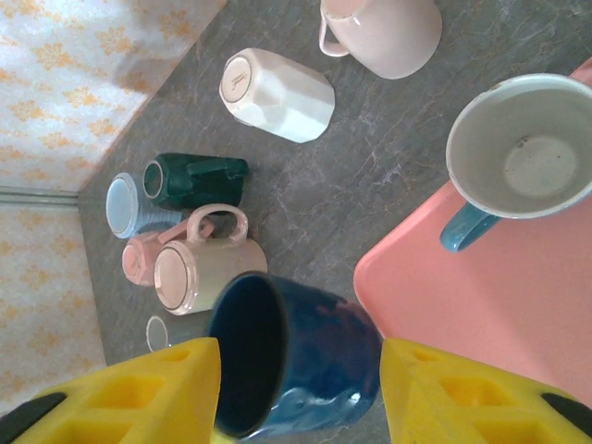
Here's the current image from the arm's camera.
[request] If someone who confuses left with right were asked to point at the object on the left here, which would they point at, the cream-white mug near (x=194, y=267) or the dark blue mug near (x=301, y=346)?
[reply] The dark blue mug
[request] Which of the dark blue mug near (x=301, y=346) or the cream-white mug near (x=194, y=267) could be slid left, as the camera sees it, without getting any closer to the other?
[reply] The cream-white mug
[request] Which of the gripper's sides, left or right, faces away from the white mug near (x=519, y=150) from the wrist camera's view?
[reply] Left
[request] After applying np.flipud to the image, which would appear higher, the white mug near (x=519, y=150) or the dark blue mug near (x=301, y=346)?
[reply] The dark blue mug
[request] If the photo were cut along a vertical line running between the white mug near (x=519, y=150) and the pale pink mug near (x=142, y=249), which piece would hold the white mug near (x=519, y=150), the right or left one?
[reply] Right
[request] Seen from the camera, to align the gripper with the pale pink mug near (x=142, y=249), should I move the gripper right or left?
[reply] Left
